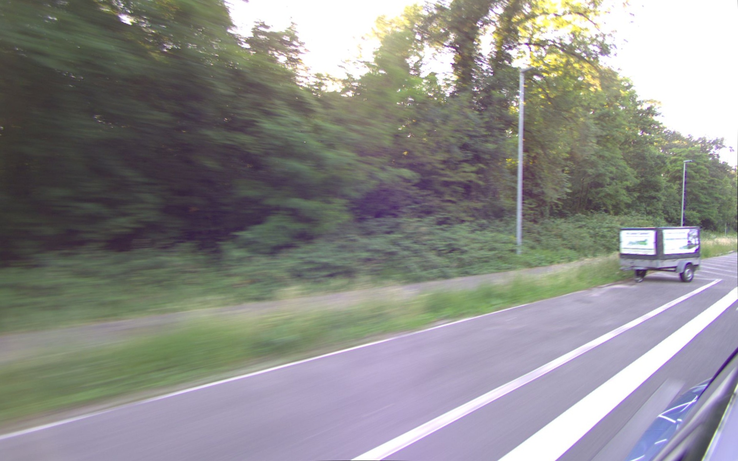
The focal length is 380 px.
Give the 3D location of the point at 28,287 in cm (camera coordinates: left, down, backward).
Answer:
(608, 107, -691)

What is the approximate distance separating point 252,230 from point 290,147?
2675 mm

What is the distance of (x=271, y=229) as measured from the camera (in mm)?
10252

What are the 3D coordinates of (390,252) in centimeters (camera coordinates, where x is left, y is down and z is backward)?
(-81, 80, -1181)

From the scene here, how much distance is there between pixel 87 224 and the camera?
29.5 ft

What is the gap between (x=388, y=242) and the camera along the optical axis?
12.6 metres

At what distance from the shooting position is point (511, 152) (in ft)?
60.9

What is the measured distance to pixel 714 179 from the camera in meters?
52.2

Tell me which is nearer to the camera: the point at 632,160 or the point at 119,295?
the point at 119,295

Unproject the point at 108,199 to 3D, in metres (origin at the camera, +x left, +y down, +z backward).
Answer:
(6.49, -0.64, -9.69)

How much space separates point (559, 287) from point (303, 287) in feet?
20.8

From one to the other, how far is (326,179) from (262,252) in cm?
276

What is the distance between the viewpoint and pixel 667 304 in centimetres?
757

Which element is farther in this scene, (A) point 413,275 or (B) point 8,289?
(A) point 413,275

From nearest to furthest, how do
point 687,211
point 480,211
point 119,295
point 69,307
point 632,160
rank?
point 69,307 < point 119,295 < point 480,211 < point 632,160 < point 687,211

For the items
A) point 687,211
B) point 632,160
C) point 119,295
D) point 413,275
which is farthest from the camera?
point 687,211

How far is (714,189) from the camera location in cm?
5136

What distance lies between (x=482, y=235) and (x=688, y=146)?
179 feet

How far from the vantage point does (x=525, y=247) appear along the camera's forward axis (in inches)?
722

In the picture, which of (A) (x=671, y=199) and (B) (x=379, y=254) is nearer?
(B) (x=379, y=254)

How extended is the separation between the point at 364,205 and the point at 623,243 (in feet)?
32.6

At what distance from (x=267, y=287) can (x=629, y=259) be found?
11004mm

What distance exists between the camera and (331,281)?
31.5 ft
